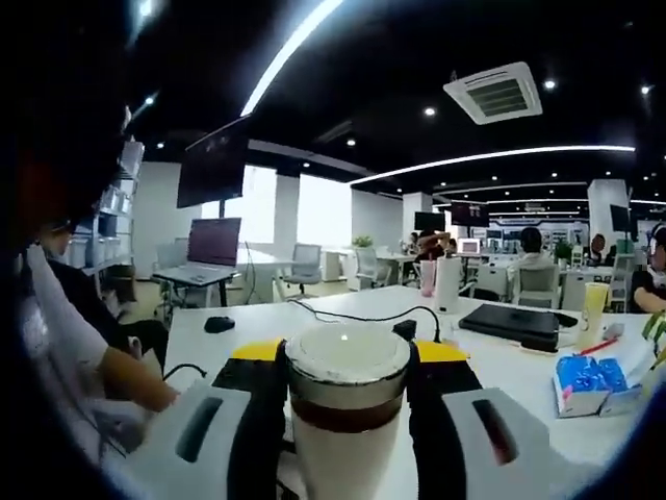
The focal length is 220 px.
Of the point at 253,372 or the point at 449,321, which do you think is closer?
the point at 253,372

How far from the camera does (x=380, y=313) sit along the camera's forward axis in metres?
0.79

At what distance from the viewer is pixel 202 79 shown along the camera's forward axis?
1.71 m

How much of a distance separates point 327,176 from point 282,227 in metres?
1.90

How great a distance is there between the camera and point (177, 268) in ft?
2.60

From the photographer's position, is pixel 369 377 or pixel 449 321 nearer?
pixel 369 377

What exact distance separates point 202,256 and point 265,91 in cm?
197.5

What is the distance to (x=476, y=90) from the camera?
1.53 meters

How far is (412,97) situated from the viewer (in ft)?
7.53

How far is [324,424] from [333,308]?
78.1 cm

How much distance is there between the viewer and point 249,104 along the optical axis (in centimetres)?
206.9

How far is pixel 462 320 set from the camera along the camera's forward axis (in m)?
0.60

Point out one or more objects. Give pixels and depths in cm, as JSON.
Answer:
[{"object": "lid", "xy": [346, 359], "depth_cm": 8.4}]

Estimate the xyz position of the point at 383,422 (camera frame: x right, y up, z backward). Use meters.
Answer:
(0.018, -0.084, -0.075)

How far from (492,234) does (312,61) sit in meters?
5.69

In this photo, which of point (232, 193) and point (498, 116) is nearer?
point (232, 193)

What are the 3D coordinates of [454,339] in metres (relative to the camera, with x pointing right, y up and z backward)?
(0.306, -0.273, -0.519)

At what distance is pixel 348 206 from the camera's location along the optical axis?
6123 millimetres
